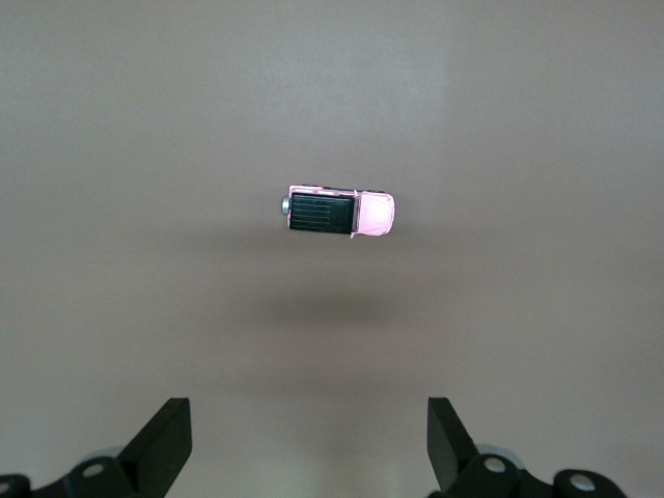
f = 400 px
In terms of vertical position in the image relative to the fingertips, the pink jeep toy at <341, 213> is further up.
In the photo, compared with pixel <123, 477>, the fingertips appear higher.
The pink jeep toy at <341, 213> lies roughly 12.0in from the fingertips.
